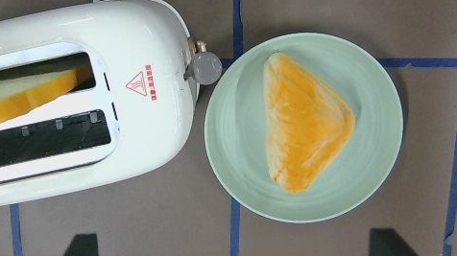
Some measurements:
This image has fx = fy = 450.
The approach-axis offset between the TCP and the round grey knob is 6 inches.
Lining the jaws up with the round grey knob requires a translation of 0 inches left and 2 inches up.
